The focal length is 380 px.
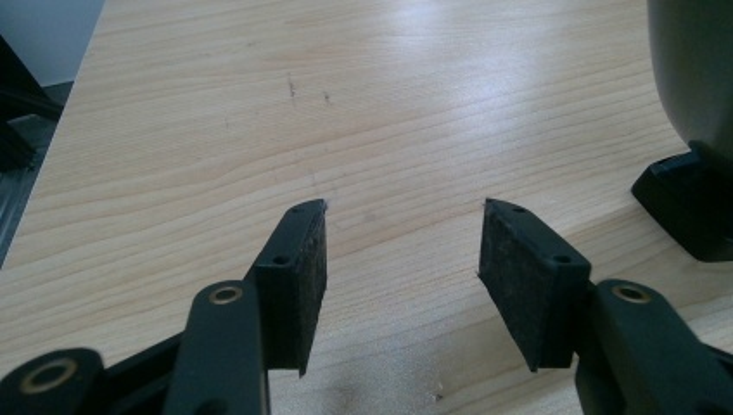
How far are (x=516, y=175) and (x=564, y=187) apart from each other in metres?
0.023

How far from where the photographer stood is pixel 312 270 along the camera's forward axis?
88 mm

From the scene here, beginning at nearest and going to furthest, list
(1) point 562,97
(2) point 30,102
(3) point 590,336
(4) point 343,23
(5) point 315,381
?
1. (3) point 590,336
2. (5) point 315,381
3. (1) point 562,97
4. (4) point 343,23
5. (2) point 30,102

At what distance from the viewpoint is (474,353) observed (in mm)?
135

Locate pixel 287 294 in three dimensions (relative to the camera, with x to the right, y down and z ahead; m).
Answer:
(-0.016, 0.017, 0.074)

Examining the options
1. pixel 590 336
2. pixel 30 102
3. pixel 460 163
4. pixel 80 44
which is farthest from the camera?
pixel 80 44

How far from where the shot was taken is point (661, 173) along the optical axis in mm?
162

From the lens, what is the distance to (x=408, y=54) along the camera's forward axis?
26.8cm

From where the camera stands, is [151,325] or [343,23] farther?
[343,23]

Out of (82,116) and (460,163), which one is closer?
(460,163)

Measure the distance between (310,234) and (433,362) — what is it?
0.250 ft

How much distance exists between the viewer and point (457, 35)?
282 millimetres

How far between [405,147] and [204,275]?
11.9 centimetres

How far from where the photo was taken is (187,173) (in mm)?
203

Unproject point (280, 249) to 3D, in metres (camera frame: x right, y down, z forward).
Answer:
(-0.018, 0.009, 0.079)

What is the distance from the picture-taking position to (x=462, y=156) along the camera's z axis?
0.199 meters

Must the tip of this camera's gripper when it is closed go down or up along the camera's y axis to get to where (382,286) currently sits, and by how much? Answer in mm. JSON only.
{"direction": "down", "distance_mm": 25}

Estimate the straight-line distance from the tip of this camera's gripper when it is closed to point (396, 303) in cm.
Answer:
4.7

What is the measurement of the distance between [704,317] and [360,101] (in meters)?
0.194

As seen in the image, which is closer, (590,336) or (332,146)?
(590,336)

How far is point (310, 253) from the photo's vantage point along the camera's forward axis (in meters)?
0.087

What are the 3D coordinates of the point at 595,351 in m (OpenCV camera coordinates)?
(0.041, 0.026, 0.067)

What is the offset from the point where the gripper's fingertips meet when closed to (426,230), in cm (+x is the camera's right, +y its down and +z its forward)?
(1.7, 0.3, 5.6)

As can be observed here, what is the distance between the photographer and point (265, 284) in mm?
74

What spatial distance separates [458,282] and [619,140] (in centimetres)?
12.8

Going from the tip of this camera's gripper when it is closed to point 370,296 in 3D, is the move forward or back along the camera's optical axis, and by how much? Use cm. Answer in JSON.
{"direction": "forward", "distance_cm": 3.8}

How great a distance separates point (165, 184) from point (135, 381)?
0.515ft
